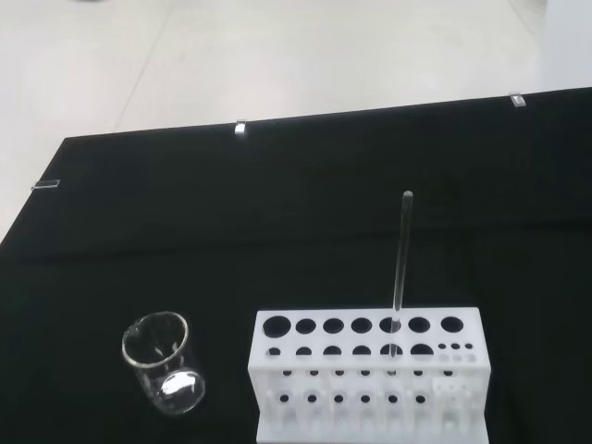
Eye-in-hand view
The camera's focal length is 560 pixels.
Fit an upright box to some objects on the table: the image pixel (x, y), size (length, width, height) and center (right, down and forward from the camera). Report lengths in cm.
clear glass beaker: [155, 346]; [6.6, 6.6, 9.8]; [-13.8, 15.5, 61.1] cm

